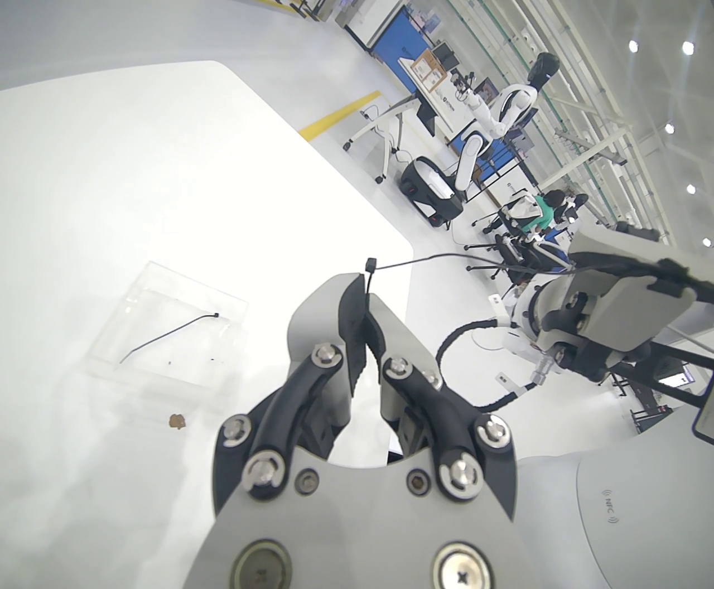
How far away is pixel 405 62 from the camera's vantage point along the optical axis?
186.5cm

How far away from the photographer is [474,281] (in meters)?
3.057

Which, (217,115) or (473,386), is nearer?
(217,115)

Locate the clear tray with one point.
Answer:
[110, 334]

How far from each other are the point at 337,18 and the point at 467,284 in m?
5.296

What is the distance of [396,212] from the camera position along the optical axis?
8.277ft

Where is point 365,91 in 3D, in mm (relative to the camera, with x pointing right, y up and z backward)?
(15, 2890, -3704)

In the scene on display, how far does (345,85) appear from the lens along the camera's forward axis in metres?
3.316

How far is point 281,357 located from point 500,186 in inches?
192.66

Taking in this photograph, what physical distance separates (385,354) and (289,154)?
21.70 inches

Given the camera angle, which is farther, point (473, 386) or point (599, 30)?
point (599, 30)

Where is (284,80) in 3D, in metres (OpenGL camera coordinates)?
(-0.712, 1.919, -2.307)

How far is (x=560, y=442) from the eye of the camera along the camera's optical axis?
251.4cm

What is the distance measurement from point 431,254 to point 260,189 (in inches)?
92.18

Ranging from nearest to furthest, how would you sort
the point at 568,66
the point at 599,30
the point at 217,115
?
the point at 217,115 → the point at 599,30 → the point at 568,66

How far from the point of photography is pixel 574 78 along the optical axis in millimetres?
4263

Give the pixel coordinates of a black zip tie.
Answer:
(370,265)

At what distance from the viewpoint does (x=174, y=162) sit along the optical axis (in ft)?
1.112

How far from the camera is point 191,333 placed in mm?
261
